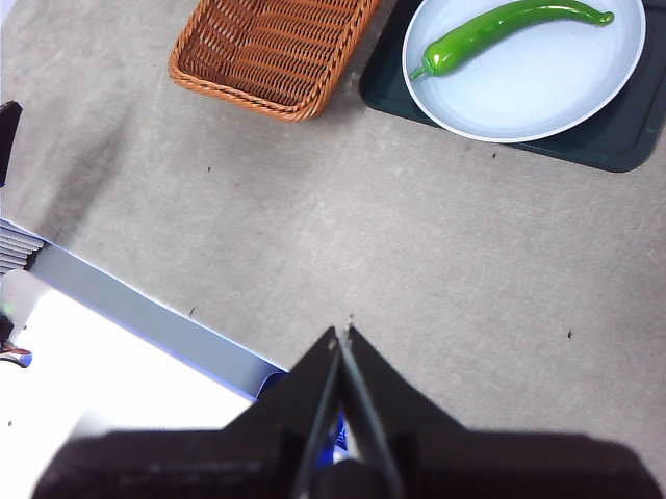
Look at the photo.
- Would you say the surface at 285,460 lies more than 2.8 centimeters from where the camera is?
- Yep
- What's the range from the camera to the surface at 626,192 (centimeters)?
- ~37.9 centimeters
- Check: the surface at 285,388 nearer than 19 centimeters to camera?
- Yep
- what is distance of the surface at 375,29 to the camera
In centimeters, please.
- ~49.7 centimeters
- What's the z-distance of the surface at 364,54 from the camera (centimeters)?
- ~49.3 centimeters
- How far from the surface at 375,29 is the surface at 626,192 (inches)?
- ~11.6 inches
